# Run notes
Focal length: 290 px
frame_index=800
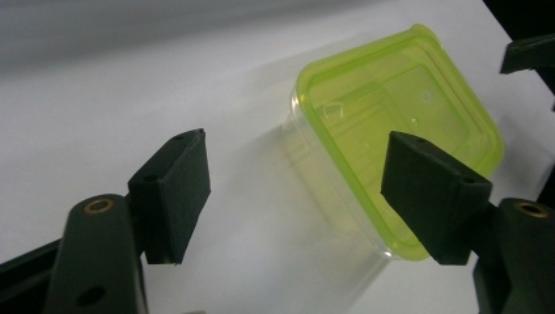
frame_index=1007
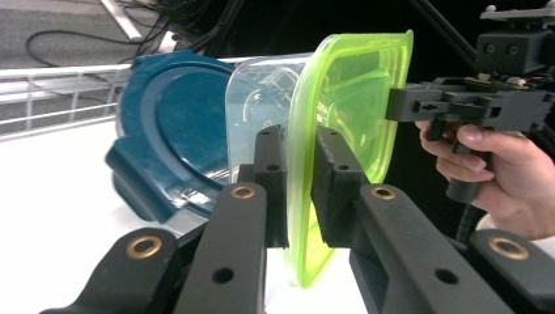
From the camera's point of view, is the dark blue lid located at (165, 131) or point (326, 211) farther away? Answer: dark blue lid located at (165, 131)
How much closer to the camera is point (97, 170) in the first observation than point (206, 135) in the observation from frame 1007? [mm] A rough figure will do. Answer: 54
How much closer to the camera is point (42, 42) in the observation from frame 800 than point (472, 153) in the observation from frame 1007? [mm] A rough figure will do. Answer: 98
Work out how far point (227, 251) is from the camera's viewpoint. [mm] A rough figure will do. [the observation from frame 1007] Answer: 56
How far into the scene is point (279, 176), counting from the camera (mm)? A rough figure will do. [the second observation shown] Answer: 81
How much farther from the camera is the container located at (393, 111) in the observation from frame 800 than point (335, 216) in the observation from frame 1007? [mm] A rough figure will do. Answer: 155
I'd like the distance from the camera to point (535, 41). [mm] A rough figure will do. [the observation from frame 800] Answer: 220
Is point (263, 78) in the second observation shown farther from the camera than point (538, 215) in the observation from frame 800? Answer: Yep
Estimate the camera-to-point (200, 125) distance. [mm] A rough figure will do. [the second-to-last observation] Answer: 161
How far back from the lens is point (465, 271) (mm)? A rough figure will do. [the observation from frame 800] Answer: 216
